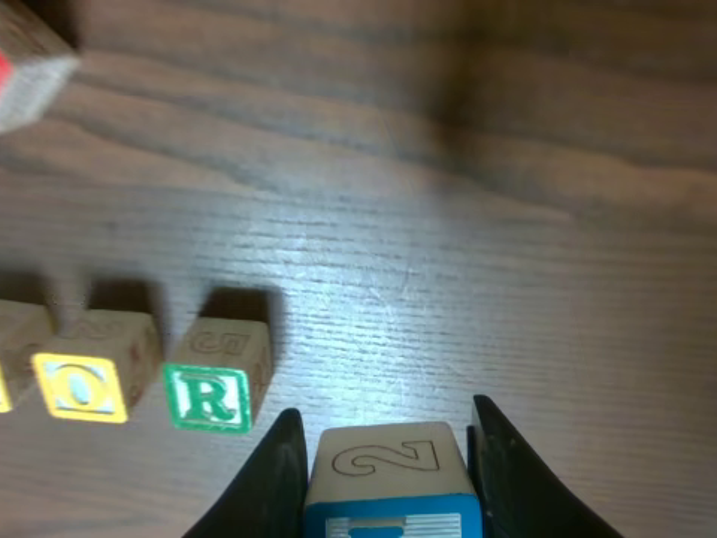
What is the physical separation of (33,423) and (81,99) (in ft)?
0.53

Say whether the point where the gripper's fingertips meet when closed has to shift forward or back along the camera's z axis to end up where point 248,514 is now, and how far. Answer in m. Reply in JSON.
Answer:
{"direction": "back", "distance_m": 0.034}

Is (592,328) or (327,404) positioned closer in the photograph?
(592,328)

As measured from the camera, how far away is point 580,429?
0.656 feet

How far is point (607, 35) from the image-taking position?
13.6cm

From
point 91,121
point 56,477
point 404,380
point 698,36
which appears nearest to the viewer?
point 698,36

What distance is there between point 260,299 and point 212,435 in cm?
7.9

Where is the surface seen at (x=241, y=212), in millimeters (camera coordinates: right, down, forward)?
(-41, -20, 173)

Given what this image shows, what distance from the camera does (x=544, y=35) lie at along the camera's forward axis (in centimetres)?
13.8

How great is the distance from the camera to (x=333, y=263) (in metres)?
0.18

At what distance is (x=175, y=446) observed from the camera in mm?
229

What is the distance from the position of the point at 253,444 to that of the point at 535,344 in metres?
0.13

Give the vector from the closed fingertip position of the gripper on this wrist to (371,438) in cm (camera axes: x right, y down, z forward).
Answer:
(0.0, 0.0, 0.2)

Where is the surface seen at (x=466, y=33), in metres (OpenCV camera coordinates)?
(0.032, -0.069, 0.140)

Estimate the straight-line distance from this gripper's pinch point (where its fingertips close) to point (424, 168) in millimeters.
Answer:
95

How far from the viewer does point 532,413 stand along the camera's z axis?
0.651ft

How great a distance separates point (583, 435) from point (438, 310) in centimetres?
8.7

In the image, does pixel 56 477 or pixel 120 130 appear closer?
pixel 120 130

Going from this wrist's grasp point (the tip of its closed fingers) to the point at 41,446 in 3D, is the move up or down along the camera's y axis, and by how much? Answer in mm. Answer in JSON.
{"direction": "down", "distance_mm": 52}

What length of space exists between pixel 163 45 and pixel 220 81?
2.0 centimetres

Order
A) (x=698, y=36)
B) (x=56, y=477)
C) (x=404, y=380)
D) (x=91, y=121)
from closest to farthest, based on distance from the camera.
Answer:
1. (x=698, y=36)
2. (x=91, y=121)
3. (x=404, y=380)
4. (x=56, y=477)

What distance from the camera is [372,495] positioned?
0.08 metres

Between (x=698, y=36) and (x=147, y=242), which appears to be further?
(x=147, y=242)

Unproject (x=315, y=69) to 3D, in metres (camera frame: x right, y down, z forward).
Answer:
(-0.013, -0.061, 0.149)

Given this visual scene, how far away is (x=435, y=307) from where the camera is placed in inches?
7.14

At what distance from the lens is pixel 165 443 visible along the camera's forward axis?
22.9 cm

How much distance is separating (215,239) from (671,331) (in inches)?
6.76
